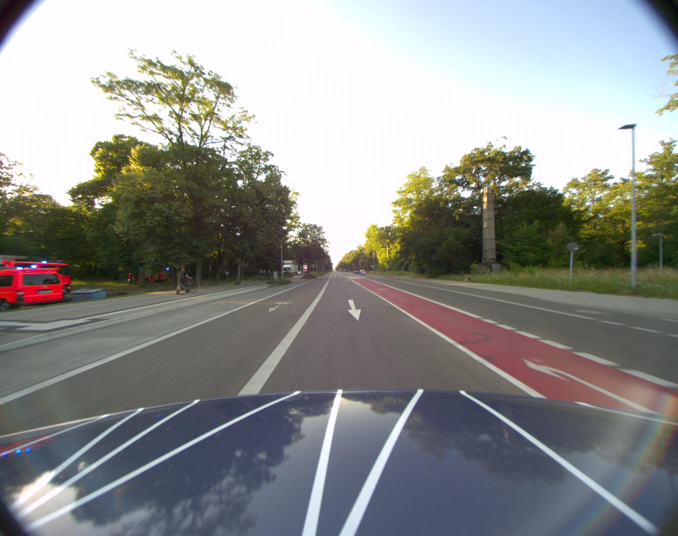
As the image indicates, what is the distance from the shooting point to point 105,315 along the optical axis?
9148 millimetres

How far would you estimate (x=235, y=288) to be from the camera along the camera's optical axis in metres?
22.4

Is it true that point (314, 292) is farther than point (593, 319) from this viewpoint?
Yes

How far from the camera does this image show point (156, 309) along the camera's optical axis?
10570 millimetres

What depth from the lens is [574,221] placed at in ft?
90.4

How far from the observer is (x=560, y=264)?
24.8 metres

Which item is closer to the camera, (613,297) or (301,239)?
(613,297)

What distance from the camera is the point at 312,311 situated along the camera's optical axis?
984 cm

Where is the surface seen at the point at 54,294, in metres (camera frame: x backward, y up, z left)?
(-12.50, -1.26, 15.01)

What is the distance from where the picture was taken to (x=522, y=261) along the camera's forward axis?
89.0 feet

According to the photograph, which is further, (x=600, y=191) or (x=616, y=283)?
(x=600, y=191)

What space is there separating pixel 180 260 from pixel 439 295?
21482 millimetres

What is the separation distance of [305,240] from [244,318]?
3780 centimetres

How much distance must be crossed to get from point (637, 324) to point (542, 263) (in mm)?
24004

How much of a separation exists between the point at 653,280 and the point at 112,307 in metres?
27.0

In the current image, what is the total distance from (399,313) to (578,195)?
72.5 meters

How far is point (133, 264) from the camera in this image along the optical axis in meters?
30.0

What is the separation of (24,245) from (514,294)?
45.2 meters

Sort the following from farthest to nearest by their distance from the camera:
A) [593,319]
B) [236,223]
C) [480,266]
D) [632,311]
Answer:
1. [480,266]
2. [236,223]
3. [632,311]
4. [593,319]

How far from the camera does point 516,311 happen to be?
29.6 feet

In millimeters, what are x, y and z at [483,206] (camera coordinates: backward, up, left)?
(-37677, 10066, -22613)

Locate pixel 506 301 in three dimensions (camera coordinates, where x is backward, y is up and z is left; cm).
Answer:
(-1216, -157, -849)

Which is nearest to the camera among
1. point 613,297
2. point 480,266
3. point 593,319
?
point 593,319
